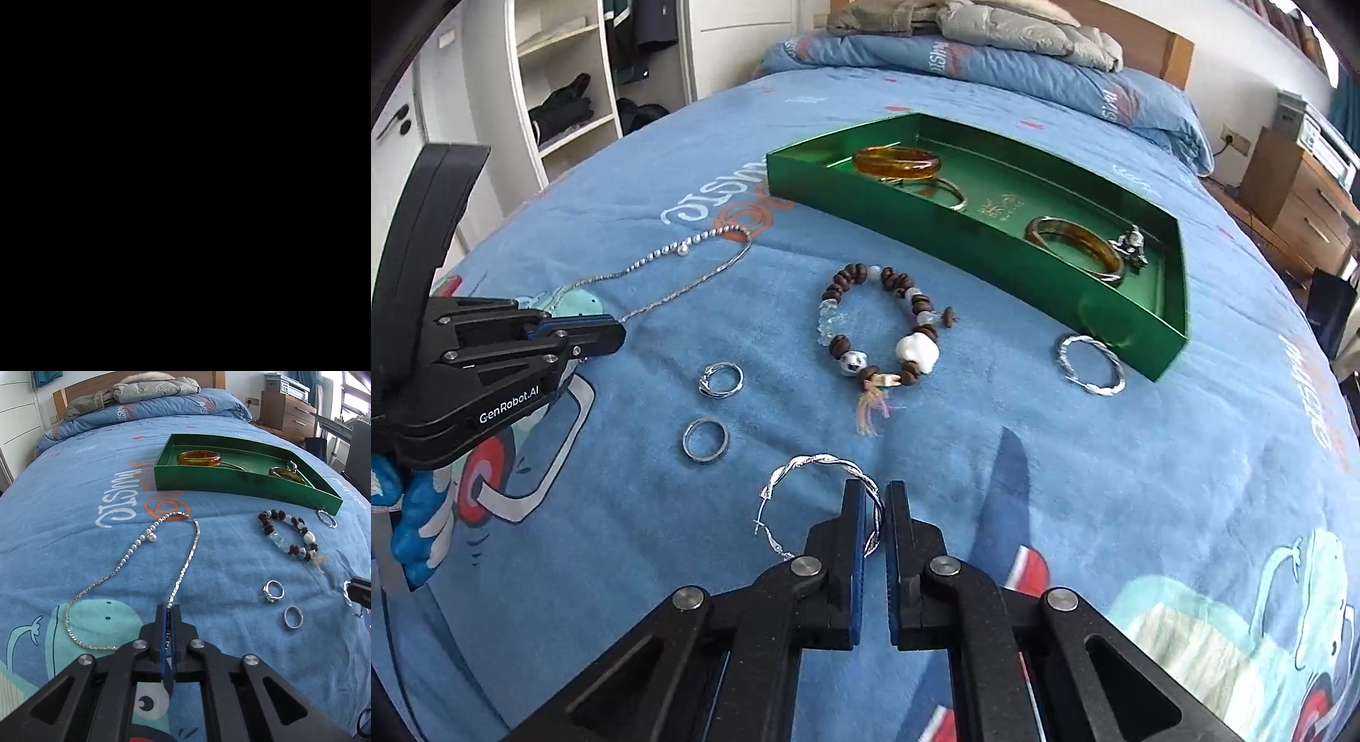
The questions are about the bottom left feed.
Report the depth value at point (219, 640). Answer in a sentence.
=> Looking through the camera, point (219, 640) is about 11.5 cm away.
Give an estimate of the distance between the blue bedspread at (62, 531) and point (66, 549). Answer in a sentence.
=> As the crow flies, the blue bedspread at (62, 531) to point (66, 549) is 3.7 cm.
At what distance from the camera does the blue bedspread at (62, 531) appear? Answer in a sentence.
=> The blue bedspread at (62, 531) sits 17.8 cm from the camera.
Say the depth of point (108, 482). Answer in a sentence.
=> The camera depth at point (108, 482) is 24.3 cm.
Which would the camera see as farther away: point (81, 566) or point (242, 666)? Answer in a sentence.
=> Looking at point (81, 566) and point (242, 666), the one further back is point (81, 566).
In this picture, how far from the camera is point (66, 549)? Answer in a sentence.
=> Point (66, 549) has a depth from the camera of 16.1 cm.
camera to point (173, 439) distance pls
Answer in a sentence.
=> The distance between the camera and point (173, 439) comes out to 33.8 cm.
